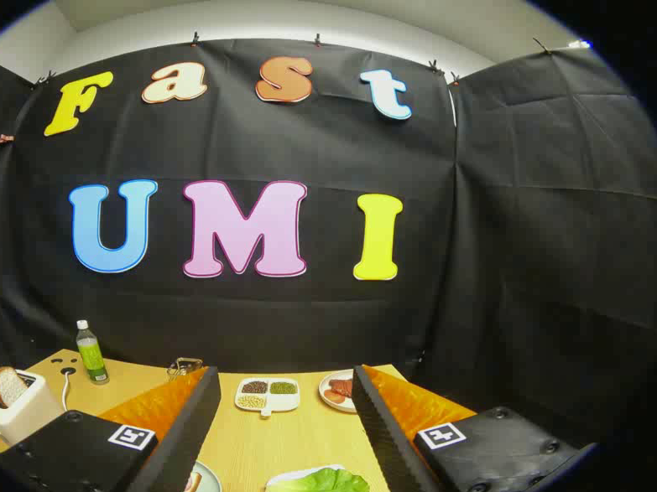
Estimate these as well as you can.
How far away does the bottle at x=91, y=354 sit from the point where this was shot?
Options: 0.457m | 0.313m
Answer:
0.457m
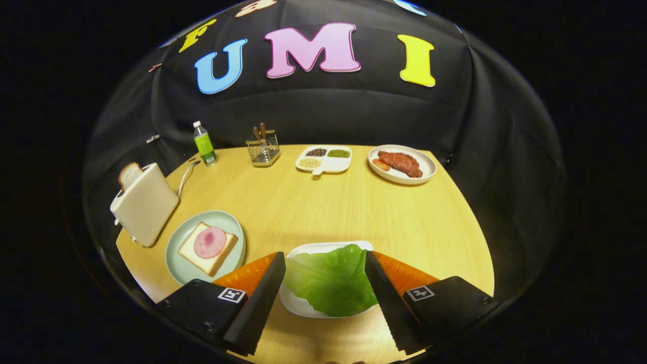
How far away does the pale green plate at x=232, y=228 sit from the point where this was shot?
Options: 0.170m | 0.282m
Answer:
0.282m
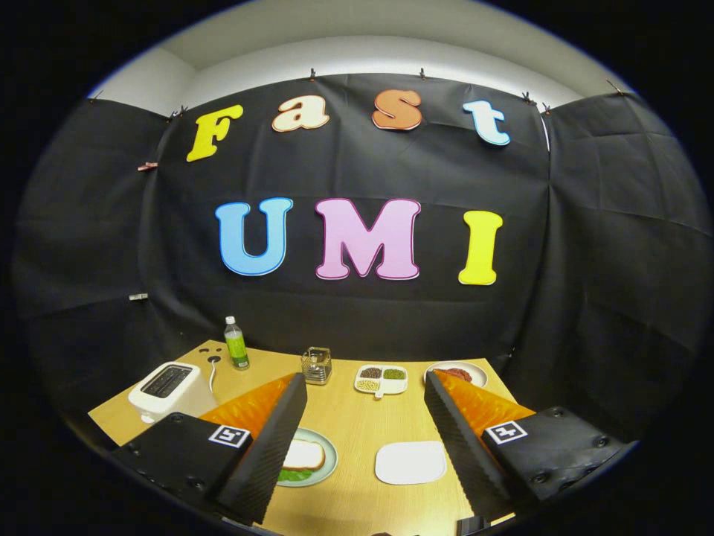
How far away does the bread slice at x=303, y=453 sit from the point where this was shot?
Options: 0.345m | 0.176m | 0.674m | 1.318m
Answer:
0.345m
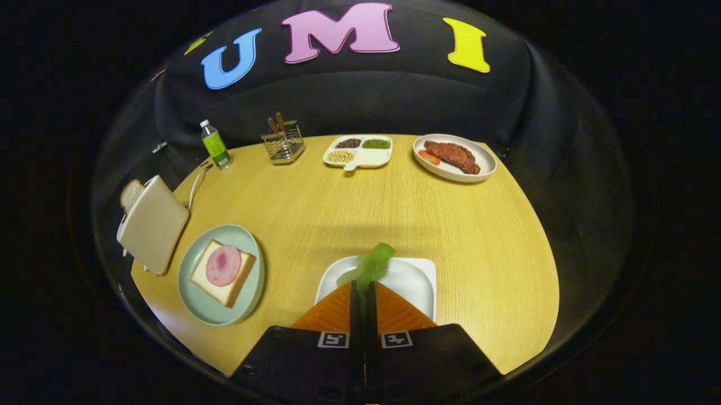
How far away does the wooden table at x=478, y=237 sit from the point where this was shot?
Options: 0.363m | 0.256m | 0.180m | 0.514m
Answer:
0.256m
